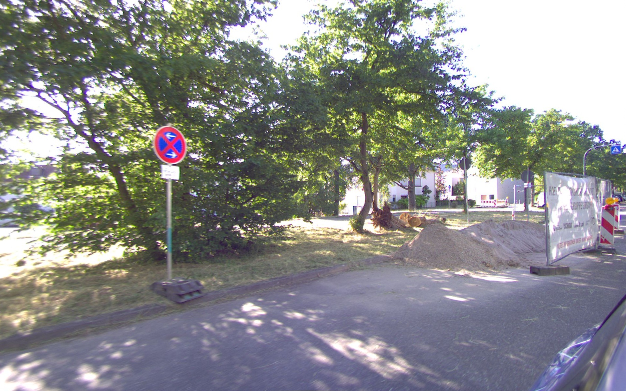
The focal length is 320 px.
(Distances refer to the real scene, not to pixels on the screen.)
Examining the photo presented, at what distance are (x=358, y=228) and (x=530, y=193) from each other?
959 cm

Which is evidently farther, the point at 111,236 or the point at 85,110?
the point at 111,236

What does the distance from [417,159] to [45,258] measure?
42.9ft

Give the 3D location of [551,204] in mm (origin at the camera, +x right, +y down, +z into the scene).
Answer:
(4945, 243, 6598)

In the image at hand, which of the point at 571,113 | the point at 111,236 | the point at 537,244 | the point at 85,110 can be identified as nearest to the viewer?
the point at 85,110

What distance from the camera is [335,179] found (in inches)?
1342

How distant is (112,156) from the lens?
6.09 m

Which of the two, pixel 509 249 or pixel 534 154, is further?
pixel 534 154

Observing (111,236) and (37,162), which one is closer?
(111,236)

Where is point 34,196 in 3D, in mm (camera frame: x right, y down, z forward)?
(-6325, 105, 7466)

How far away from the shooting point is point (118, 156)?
6.16 meters

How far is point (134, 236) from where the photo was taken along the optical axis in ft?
24.2

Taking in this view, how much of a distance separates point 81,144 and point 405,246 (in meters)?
7.78

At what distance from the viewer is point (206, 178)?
22.9 feet

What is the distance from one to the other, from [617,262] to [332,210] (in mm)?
20897

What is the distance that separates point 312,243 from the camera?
9.89 meters

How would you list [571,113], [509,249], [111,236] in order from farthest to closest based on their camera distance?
[571,113], [509,249], [111,236]

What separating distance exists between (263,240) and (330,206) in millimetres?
19126

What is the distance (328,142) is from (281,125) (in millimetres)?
1385

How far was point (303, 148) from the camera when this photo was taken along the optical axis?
31.0ft

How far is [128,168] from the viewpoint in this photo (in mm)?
7913

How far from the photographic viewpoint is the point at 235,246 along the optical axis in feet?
32.7

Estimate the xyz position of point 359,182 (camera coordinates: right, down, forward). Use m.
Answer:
(6.81, -1.14, 43.65)
